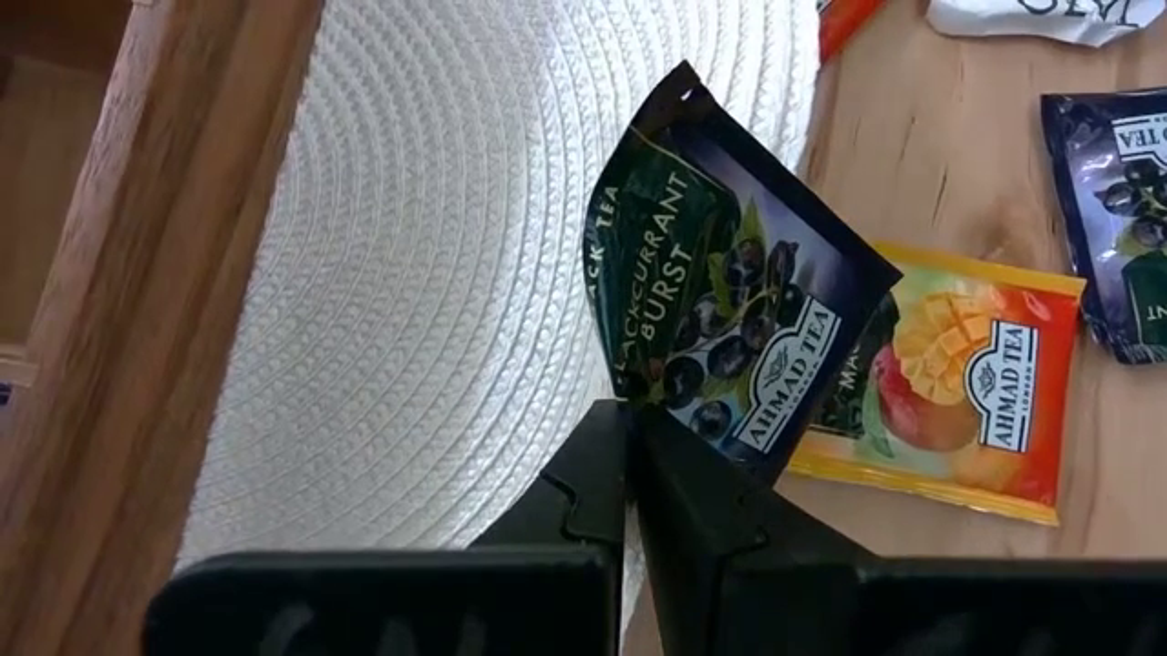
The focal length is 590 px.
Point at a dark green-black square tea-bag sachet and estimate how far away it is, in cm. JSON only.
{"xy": [730, 310], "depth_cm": 11.1}
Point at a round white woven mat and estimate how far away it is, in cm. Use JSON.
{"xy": [422, 274], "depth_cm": 16.1}
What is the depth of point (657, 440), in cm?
8.9
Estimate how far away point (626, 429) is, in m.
0.093
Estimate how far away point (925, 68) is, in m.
0.165
